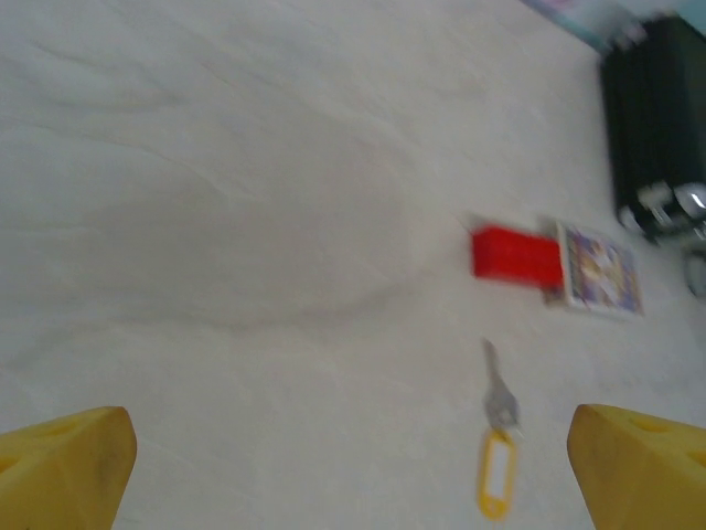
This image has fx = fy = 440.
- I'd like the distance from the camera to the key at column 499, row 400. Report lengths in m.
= 0.268
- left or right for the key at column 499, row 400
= right
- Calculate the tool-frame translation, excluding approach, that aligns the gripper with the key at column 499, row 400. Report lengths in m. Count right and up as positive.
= [0.094, -0.120]
